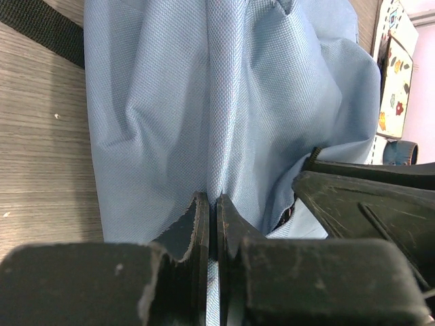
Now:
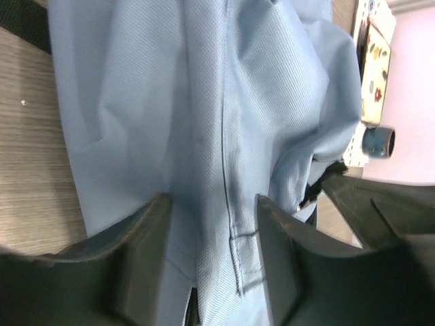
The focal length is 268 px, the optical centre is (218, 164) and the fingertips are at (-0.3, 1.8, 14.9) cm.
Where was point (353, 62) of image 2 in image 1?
[372, 83]
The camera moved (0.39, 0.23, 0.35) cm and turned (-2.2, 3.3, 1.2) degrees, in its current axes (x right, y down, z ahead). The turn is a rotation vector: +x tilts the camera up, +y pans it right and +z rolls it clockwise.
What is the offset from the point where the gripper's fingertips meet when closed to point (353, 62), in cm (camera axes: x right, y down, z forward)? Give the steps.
Same point in image 1: (372, 83)
Lens distortion: small
With the camera's turn undone = (372, 83) rotated by (2.2, -3.3, -1.2) degrees = (352, 71)
Shift in y = 71 - 62 = 9 px, too small to triangulate
Depth: about 20.9 cm
Right of the camera: about 10.7 cm
Down from the camera: about -8.0 cm
From the fingertips = (right, down, depth) - fingertips = (10.7, -8.0, 20.9) - (-0.3, 1.8, 14.9) = (11.0, -9.8, 6.0) cm
Is that point where the fingertips would close? no
